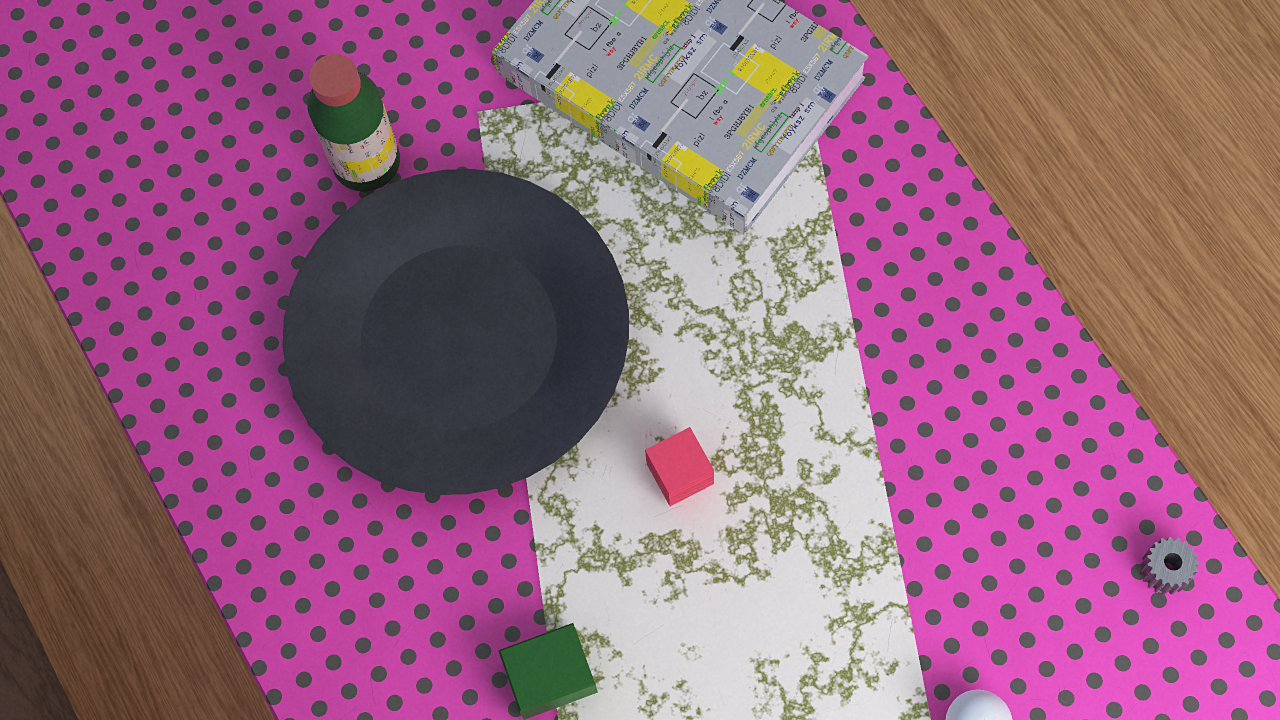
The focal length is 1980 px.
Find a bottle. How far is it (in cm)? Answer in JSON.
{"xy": [352, 124], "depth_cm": 125.7}
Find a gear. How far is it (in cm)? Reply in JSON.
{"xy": [1176, 559], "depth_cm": 122.6}
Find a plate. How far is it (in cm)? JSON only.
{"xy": [455, 332], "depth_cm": 130.1}
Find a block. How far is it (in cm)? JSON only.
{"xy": [548, 671], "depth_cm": 119.8}
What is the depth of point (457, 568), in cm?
125.4
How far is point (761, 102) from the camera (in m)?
1.318
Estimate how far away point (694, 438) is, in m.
1.242
